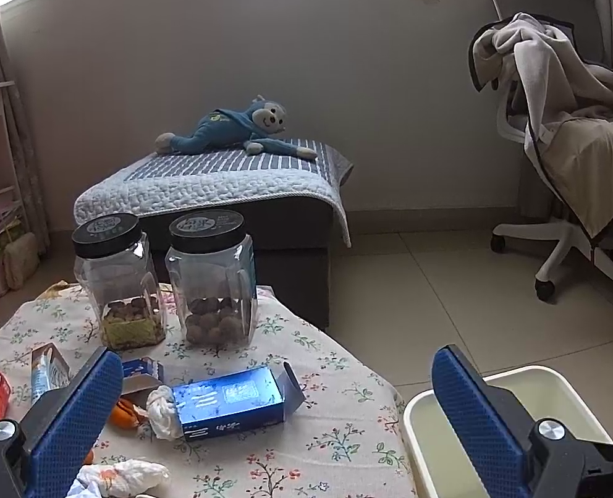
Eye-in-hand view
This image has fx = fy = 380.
The camera is separated from the point at (388, 164) by 132.1 cm.
The 3D distance between the point at (388, 164) and the point at (204, 481) comes to 120.9 cm.
Measured from the camera, the point at (234, 429) is 34.5 cm away.
From the look of it, the point at (204, 481) is 29.7 cm from the camera.
